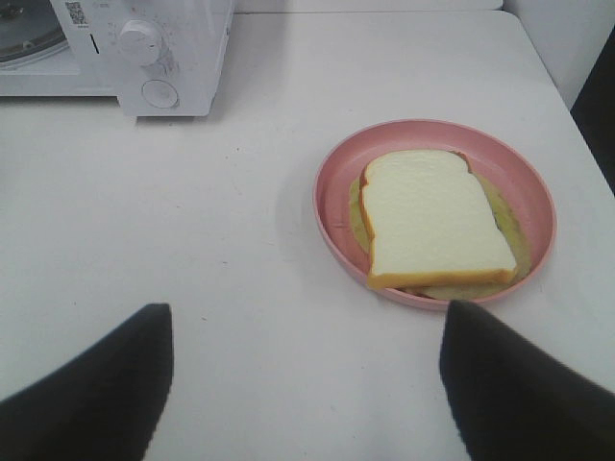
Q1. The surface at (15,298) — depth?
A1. The photo places the surface at (15,298) at a depth of 15.8 inches.

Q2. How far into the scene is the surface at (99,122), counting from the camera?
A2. In this image, the depth of the surface at (99,122) is roughly 21.4 inches.

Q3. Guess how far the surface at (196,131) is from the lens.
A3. The surface at (196,131) lies at roughly 20.9 inches from the camera.

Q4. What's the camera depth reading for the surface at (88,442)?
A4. From the lens, the surface at (88,442) is about 3.0 inches away.

